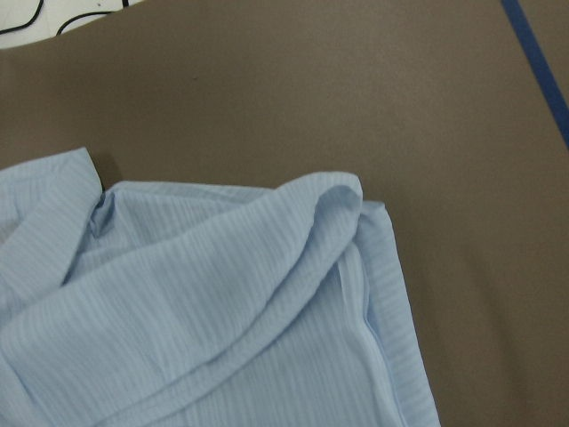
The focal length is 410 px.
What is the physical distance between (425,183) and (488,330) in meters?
0.092

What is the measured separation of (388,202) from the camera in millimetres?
257

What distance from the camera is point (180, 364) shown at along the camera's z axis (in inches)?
10.17

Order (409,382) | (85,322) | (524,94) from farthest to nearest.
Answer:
(85,322) > (524,94) > (409,382)

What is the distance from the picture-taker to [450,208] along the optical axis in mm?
249

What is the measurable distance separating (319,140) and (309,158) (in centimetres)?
1.4

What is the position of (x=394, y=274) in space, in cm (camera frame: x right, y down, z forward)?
(6.3, 3.6, 24.0)

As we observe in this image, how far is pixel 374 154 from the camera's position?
264 mm

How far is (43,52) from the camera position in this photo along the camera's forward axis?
0.320 meters

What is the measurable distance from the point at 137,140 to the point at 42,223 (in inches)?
3.51

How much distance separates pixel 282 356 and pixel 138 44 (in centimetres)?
24.6

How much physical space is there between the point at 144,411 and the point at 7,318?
0.394 feet

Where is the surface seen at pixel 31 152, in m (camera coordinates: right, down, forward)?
(-0.189, -0.045, 0.306)

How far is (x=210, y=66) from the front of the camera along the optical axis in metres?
0.295

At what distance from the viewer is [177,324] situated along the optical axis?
0.863ft

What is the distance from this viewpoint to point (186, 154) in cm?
28.6

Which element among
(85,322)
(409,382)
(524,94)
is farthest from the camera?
(85,322)

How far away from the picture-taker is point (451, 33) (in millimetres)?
269

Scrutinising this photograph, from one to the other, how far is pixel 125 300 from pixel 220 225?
8.1 cm

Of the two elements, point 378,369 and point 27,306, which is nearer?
point 378,369

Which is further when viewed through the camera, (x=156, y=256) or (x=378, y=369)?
(x=156, y=256)

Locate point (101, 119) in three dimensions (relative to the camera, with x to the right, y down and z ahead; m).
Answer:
(-0.135, -0.068, 0.301)
